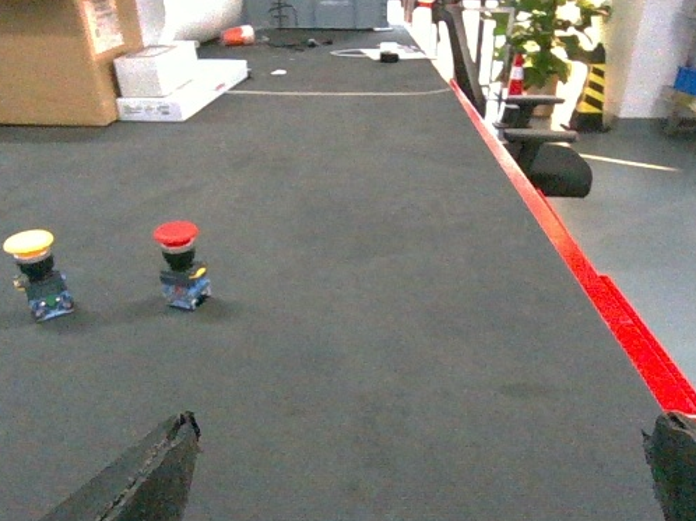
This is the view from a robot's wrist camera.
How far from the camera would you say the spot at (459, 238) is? Approx. 699 mm
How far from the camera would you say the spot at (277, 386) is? Approx. 440 mm
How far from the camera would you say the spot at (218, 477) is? Approx. 360 mm
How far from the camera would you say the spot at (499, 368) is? Approx. 459 mm
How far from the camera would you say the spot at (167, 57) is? Approx. 1231 mm
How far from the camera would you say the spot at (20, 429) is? Approx. 400 mm
